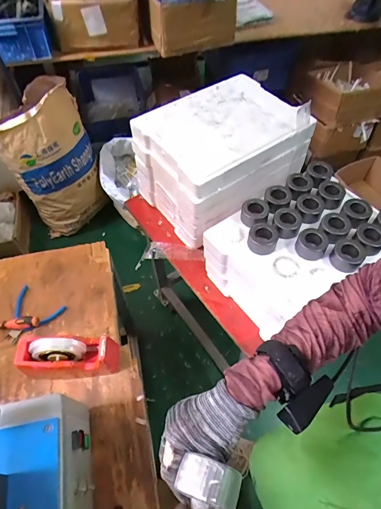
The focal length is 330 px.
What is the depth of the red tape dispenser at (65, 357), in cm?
72.7
